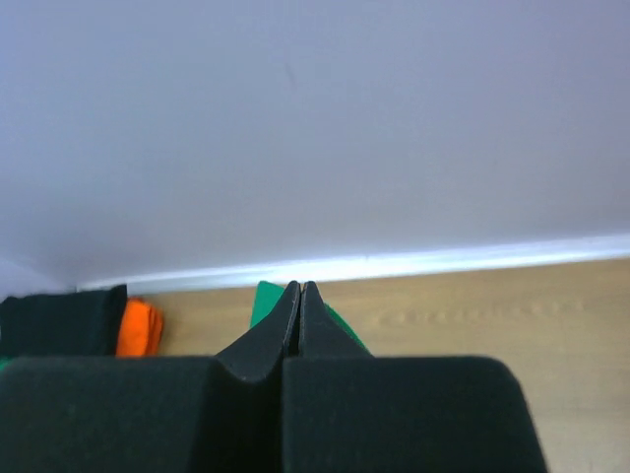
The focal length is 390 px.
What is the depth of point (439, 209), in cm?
45.0
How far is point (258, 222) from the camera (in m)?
0.508
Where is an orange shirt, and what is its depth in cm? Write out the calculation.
Pixel: (141, 328)
Edges: (120, 325), (162, 332)
Size in the image = √((162 - 120)² + (332 - 325)²) = 43 px
Physical size ≈ 6.3 cm
Depth = focal length × physical size / size in the image = 390 × 6.3 / 43 = 57.1 cm
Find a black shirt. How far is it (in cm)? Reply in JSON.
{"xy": [59, 319], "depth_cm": 60.0}
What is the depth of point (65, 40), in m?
0.290
